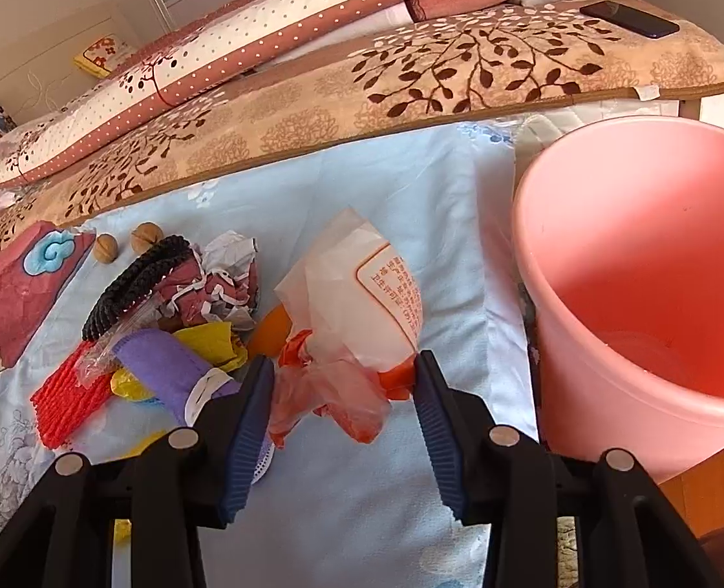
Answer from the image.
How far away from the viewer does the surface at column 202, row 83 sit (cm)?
63.5 centimetres from the camera.
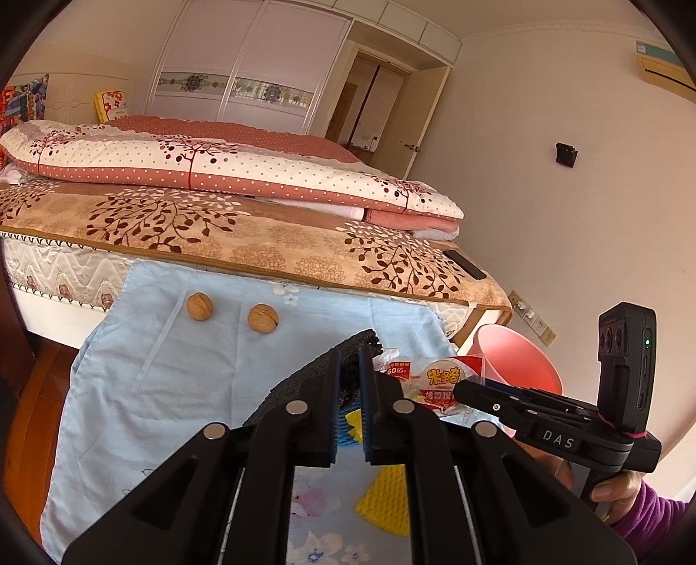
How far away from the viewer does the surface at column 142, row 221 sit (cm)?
40.9 centimetres from the camera.
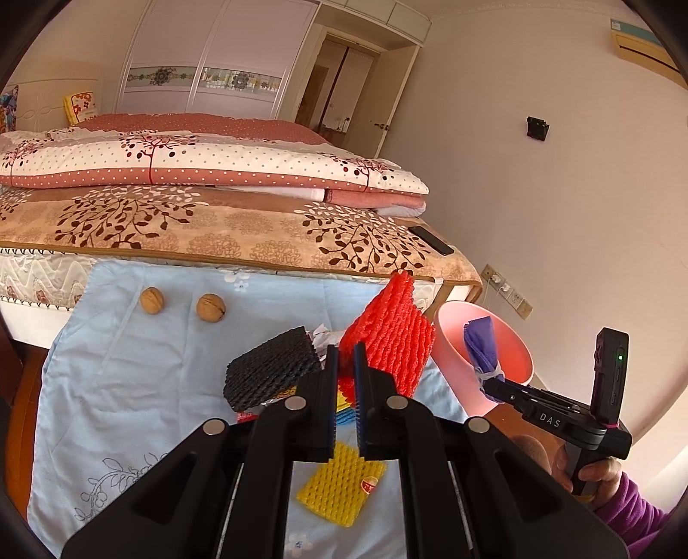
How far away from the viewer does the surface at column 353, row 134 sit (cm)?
306.0 centimetres from the camera.
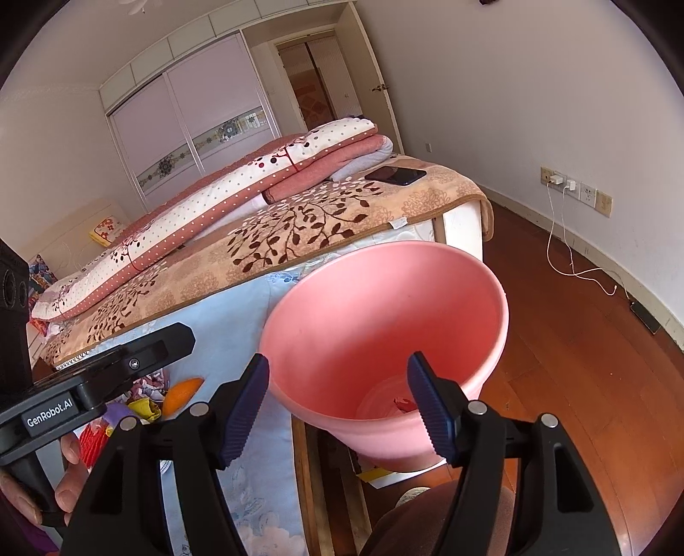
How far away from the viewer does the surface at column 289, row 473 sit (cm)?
17.6 centimetres from the camera.
